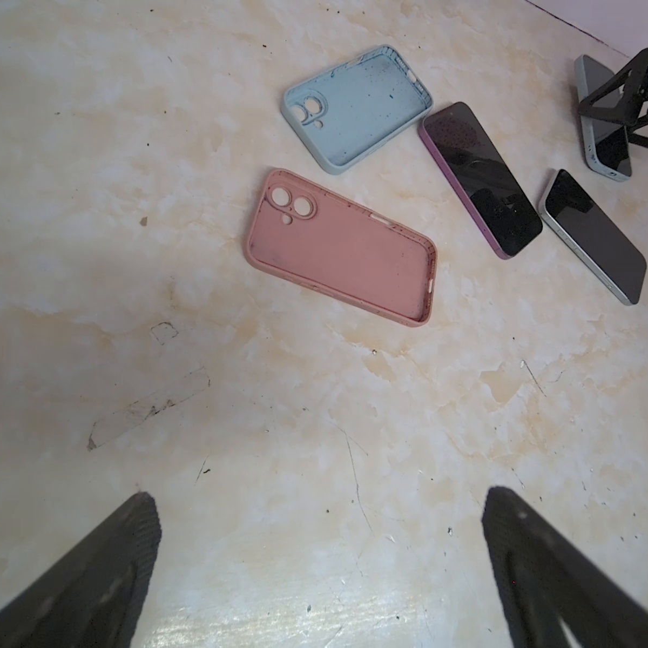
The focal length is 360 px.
Seen from the camera, does reaching the silver phone seen at (594, 235) from its right put the hand between the purple phone seen at (482, 180) and the silver phone seen at (594, 235)? Answer: no
The gripper is over the purple phone seen at (482, 180) and must go to the silver phone seen at (594, 235). Which way across the image should it move, left or right? Answer: right
